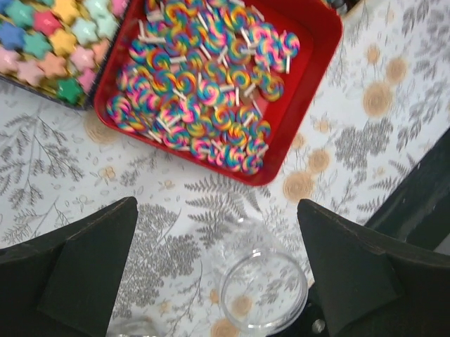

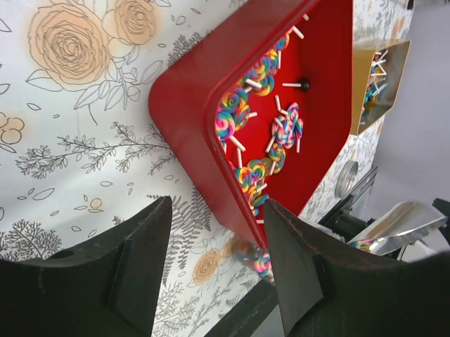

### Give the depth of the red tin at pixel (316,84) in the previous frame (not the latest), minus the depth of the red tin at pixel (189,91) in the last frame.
11.4 centimeters.

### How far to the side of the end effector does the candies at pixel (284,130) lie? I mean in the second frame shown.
7.1 centimeters to the right.

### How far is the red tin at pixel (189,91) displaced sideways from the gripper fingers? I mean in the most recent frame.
1.6 centimeters to the left.

